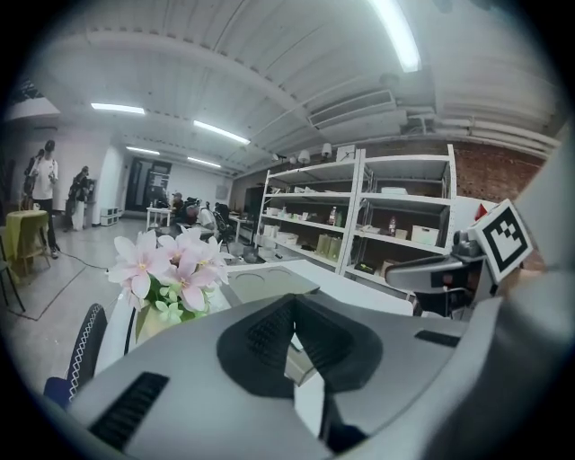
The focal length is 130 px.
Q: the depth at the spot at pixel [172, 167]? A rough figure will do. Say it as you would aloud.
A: Four hundred forty-two centimetres.
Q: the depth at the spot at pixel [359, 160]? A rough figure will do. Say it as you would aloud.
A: One hundred forty-two centimetres.
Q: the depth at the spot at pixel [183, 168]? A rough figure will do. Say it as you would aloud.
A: Four hundred sixty-nine centimetres.
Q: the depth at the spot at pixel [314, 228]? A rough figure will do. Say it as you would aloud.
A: Two hundred sixty-two centimetres.
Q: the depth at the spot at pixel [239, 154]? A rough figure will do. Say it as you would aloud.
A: Four hundred five centimetres.
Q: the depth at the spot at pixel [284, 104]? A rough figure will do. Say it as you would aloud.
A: One hundred sixty centimetres.
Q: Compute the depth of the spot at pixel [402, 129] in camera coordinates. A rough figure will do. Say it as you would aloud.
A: One hundred thirty-six centimetres.
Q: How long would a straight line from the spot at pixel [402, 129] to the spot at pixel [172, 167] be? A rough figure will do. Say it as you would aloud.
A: Seven hundred forty centimetres.
